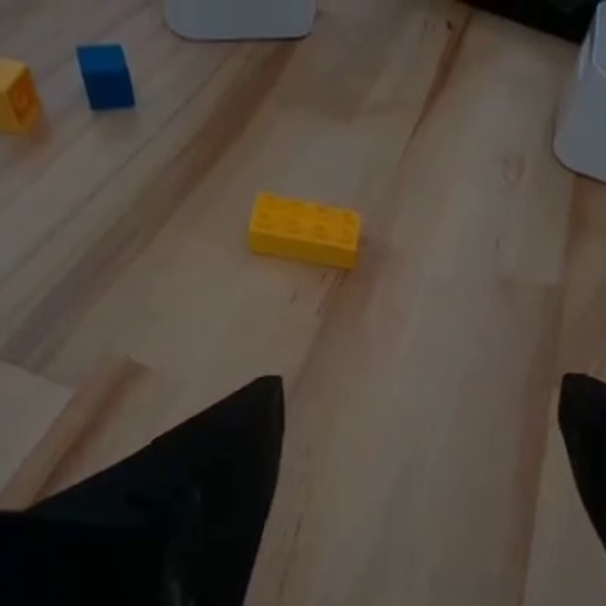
1. Does the yellow brick lie closer than 50 centimetres to the tips of the claw? True or false?
True
